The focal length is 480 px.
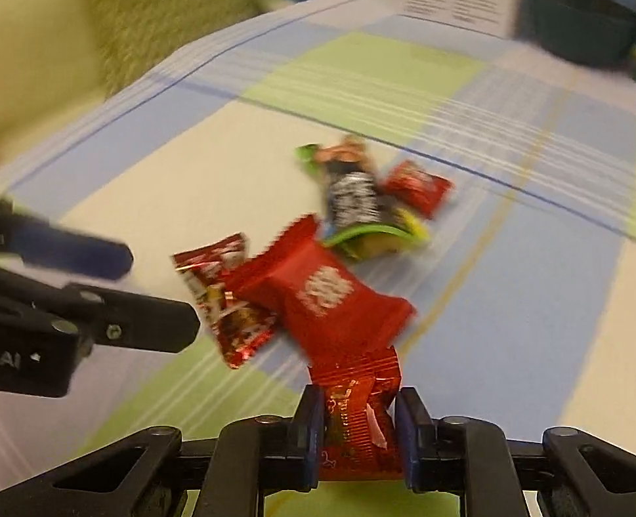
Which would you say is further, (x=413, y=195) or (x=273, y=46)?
(x=273, y=46)

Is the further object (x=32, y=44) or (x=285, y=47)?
(x=32, y=44)

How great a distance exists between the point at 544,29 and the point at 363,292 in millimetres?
398

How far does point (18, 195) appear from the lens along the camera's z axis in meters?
0.305

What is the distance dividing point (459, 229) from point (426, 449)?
0.172 metres

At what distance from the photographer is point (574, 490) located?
0.064 m

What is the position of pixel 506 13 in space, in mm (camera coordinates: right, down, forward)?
(190, -259, 443)

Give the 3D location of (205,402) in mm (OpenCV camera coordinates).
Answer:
(-45, 56, 186)

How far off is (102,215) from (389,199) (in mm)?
170

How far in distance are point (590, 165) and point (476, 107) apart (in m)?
0.096

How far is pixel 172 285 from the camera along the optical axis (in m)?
0.233

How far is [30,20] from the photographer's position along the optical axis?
36.72 inches

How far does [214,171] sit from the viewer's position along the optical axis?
0.982 ft

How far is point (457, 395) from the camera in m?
0.181

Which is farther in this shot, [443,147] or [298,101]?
[298,101]

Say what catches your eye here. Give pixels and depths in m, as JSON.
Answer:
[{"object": "small red packet", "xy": [417, 189], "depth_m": 0.253}, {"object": "larger red packet", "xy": [325, 297], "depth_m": 0.188}, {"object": "small red candy", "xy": [360, 422], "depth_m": 0.131}]

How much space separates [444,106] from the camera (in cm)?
34.4

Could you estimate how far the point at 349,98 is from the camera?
14.12 inches
